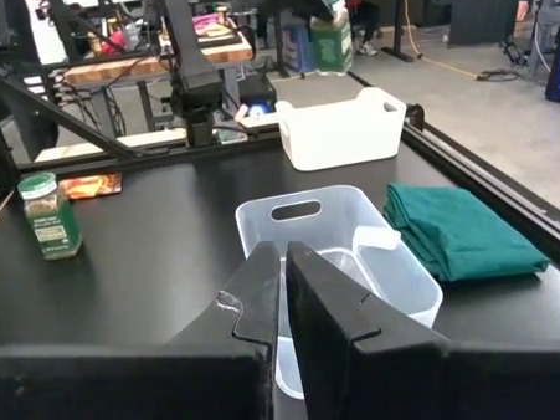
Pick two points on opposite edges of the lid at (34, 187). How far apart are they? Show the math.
Actual span ≈ 4.6 cm
Endpoints: (20, 193), (55, 179)
Apparent span = sqrt((55 - 20)^2 + (193 - 179)^2) = 38 px
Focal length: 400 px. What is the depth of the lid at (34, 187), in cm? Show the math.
Depth = focal length * actual span / apparent span = 400 * 4.6 / 38 = 48.4 cm
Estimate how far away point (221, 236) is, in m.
0.565
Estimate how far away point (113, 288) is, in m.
0.497
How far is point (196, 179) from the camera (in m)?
0.726
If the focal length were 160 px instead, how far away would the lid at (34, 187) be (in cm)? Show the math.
Depth = focal length * actual span / apparent span = 160 * 4.6 / 38 = 19.4 cm
